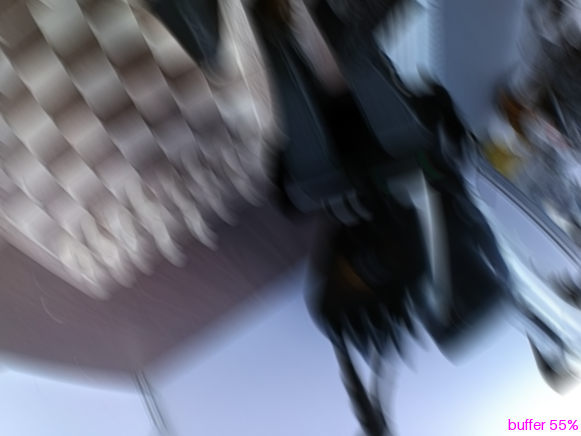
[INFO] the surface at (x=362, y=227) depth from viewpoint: 0.10 metres
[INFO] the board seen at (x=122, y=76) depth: 0.19 metres
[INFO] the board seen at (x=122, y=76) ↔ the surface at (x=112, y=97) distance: 0.02 metres
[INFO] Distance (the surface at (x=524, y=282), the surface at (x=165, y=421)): 0.78 metres
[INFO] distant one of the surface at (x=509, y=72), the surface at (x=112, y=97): the surface at (x=509, y=72)
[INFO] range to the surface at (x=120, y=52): 0.18 metres
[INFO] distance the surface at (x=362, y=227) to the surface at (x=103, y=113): 0.21 metres
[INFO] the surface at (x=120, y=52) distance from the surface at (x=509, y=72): 0.76 metres
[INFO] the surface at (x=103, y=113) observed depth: 0.20 metres
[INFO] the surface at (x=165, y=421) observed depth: 0.61 metres
